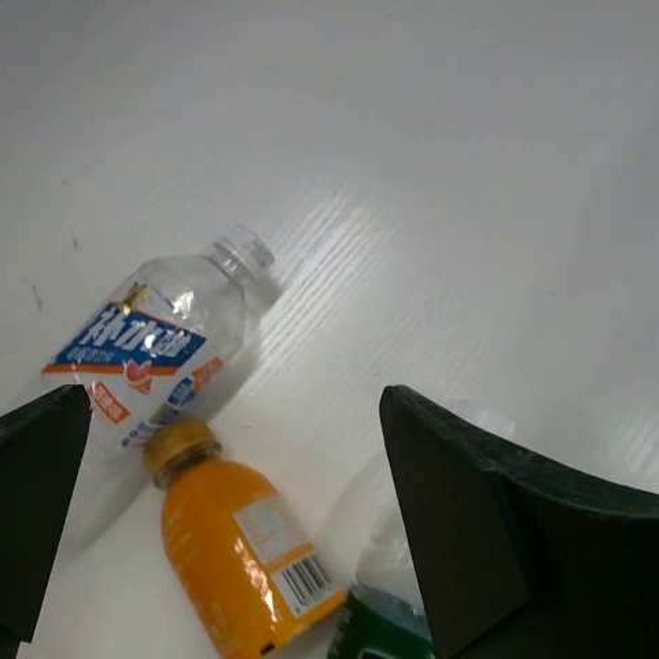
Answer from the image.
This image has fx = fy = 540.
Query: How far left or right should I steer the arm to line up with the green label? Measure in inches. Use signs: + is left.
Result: -2.2
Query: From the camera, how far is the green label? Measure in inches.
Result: 9.0
